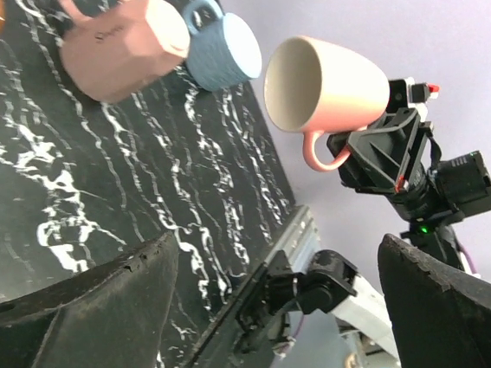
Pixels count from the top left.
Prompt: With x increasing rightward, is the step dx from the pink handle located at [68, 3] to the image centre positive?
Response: yes

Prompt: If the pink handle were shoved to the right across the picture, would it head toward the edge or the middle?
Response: the middle

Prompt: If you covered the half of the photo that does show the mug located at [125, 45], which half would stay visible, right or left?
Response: right

